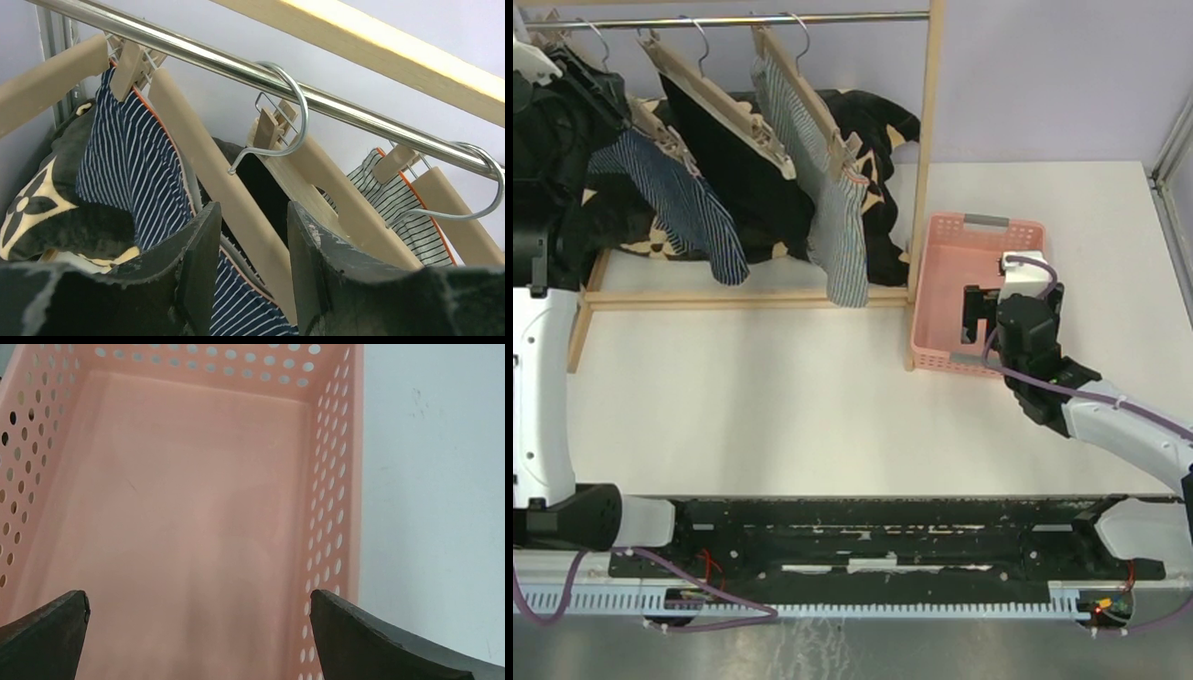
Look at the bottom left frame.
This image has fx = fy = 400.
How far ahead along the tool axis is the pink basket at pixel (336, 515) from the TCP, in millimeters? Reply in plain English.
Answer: Moving straight along its axis, the tool tip reaches the level of the pink basket at pixel (336, 515) after 79 millimeters.
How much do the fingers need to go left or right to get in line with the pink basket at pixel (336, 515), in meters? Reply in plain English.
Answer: Centering the tool tip on the pink basket at pixel (336, 515) calls for a sideways translation of 0.080 meters to the right.
